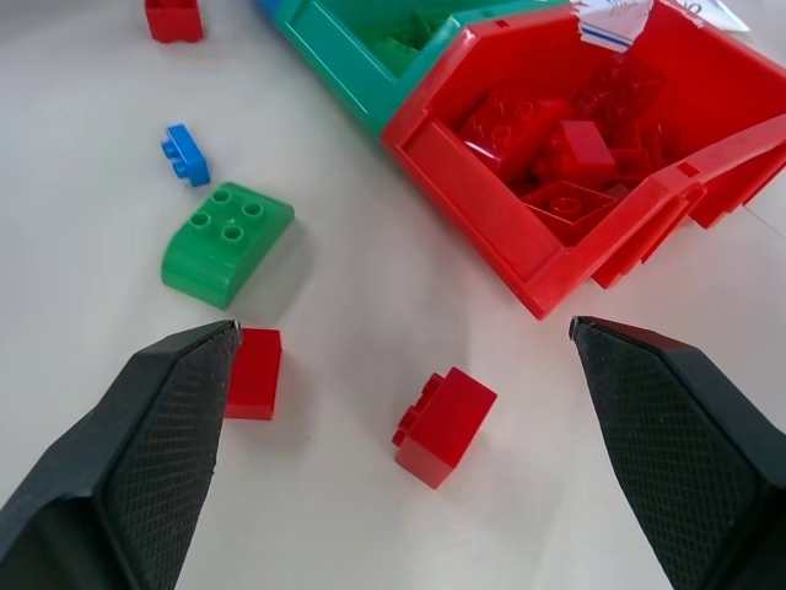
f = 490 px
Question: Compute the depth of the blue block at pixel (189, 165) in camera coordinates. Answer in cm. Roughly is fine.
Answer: 24 cm

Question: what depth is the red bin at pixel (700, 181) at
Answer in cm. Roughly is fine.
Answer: 19 cm

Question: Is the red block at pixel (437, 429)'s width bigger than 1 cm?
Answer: Yes

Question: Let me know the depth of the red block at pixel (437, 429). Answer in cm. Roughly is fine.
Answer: 17 cm

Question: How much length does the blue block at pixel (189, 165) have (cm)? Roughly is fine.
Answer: 3 cm

